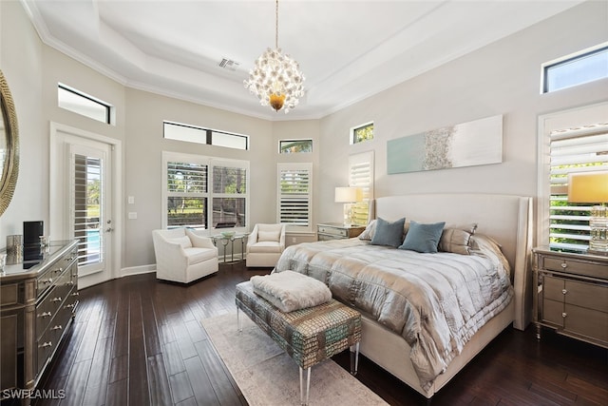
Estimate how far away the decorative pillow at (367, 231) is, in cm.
372.8
